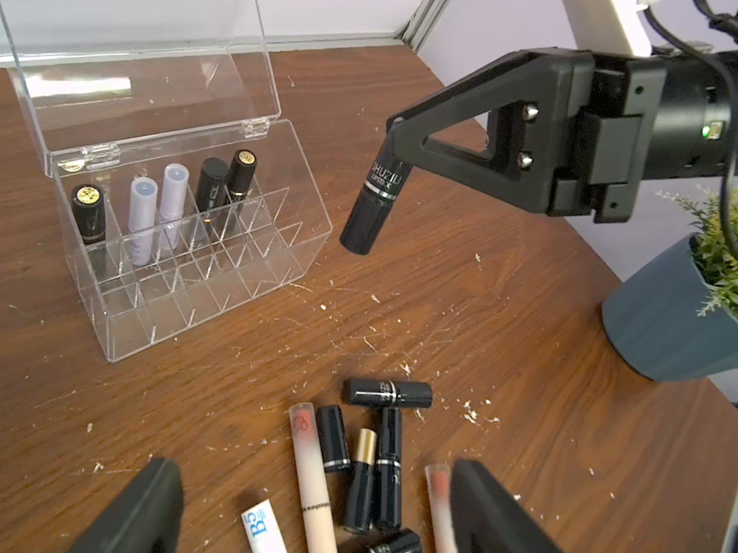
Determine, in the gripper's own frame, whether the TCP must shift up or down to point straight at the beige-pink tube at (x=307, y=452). down
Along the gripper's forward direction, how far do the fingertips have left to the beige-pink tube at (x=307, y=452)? 13.2cm
